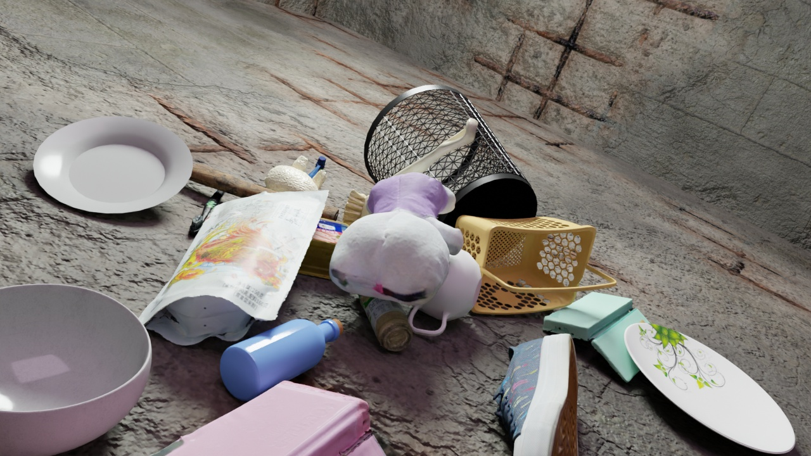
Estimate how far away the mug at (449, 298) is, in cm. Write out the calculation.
Edge pixels: (471, 255), (415, 333)
Actual span ≈ 11.6 cm
Span in pixels = sqrt((471 - 415)^2 + (333 - 255)^2) = 96 px
Focal length ≈ 580 px
Depth = focal length * actual span / span in pixels = 580 * 11.6 / 96 = 70.1 cm
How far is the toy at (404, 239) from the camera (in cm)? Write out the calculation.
Edge pixels: (427, 174), (365, 296)
Actual span ≈ 15.6 cm
Span in pixels = sqrt((427 - 365)^2 + (296 - 174)^2) = 137 px
Depth = focal length * actual span / span in pixels = 580 * 15.6 / 137 = 66.0 cm
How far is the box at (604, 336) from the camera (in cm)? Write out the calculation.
Edge pixels: (544, 316), (637, 373)
Actual span ≈ 15.4 cm
Span in pixels = sqrt((637 - 544)^2 + (373 - 316)^2) = 109 px
Depth = focal length * actual span / span in pixels = 580 * 15.4 / 109 = 81.9 cm
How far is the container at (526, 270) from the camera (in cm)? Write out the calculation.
Edge pixels: (456, 222), (615, 284)
Actual span ≈ 23.1 cm
Span in pixels = sqrt((615 - 456)^2 + (284 - 222)^2) = 171 px
Depth = focal length * actual span / span in pixels = 580 * 23.1 / 171 = 78.4 cm
